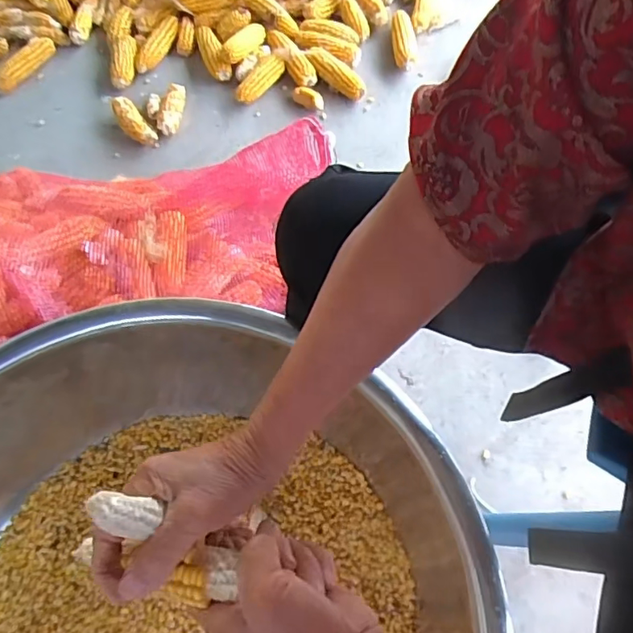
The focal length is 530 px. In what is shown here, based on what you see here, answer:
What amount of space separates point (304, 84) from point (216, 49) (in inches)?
8.03

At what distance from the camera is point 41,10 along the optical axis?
3.759ft

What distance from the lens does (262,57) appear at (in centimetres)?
109.8

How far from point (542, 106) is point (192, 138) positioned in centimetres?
93.7

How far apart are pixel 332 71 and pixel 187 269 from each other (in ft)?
1.850

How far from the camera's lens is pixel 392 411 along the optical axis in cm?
59.8

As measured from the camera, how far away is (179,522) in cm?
31.8

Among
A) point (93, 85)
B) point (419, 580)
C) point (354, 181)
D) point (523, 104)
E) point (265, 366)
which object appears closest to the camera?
point (523, 104)

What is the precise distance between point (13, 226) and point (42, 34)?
589 millimetres

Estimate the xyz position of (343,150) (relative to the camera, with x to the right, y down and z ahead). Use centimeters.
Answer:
(5.3, -32.9, 104.7)

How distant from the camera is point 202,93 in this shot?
1.097 m

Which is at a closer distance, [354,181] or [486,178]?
[486,178]

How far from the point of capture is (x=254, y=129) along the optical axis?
1.074m

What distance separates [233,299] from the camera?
852mm

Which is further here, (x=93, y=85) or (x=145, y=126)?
(x=93, y=85)

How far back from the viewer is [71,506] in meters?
0.734

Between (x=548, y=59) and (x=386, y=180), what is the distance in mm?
185

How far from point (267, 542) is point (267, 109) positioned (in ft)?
3.099

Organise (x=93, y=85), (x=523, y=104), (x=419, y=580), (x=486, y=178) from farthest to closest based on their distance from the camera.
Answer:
(x=93, y=85) → (x=419, y=580) → (x=486, y=178) → (x=523, y=104)

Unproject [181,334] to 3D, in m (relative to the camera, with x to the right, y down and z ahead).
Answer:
(-0.175, 0.024, 0.689)

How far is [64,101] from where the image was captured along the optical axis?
3.565 feet

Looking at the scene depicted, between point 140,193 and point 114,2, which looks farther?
point 114,2

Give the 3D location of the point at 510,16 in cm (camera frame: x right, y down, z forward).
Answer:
(9.4, -14.5, 25.7)
